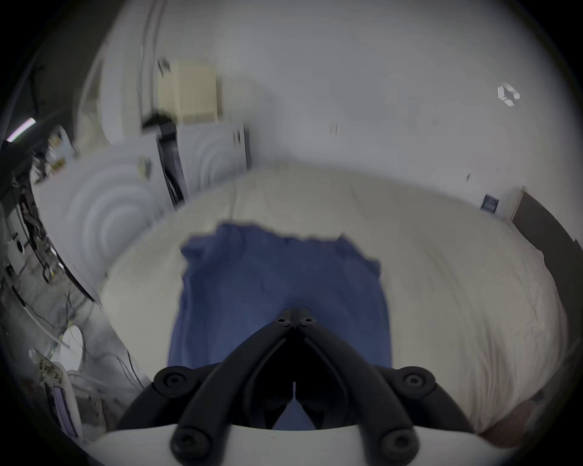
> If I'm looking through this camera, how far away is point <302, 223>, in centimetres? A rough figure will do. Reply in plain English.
The distance between the lens and point <302, 223> is 46 cm.
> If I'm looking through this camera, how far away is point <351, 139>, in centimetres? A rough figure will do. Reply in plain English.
The distance between the lens and point <351, 139> is 96 cm.
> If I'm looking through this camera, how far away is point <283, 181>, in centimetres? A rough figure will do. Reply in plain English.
The distance between the lens and point <283, 181> is 69 cm.
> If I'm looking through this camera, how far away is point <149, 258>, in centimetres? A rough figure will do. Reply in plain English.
The distance between the lens and point <149, 258> is 34 cm.
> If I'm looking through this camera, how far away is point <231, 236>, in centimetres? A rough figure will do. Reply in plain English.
The distance between the lens and point <231, 236> is 37 cm.
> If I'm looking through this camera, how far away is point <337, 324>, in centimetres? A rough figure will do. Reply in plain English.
The distance between the lens and point <337, 324> is 23 cm.
